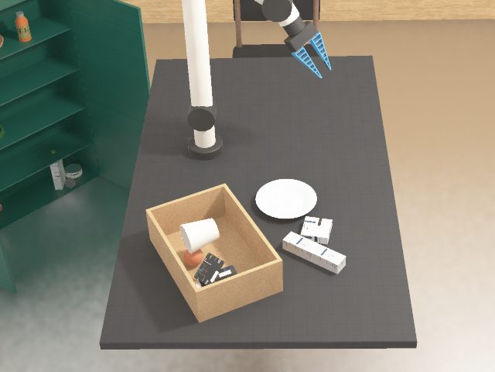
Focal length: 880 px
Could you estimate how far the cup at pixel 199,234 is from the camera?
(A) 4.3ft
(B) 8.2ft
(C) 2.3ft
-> (B)
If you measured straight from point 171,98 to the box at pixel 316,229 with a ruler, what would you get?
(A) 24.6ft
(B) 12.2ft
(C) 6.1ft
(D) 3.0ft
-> (D)
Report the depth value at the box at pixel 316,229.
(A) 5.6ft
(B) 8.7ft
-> (B)
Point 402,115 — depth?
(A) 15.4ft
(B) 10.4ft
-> (A)
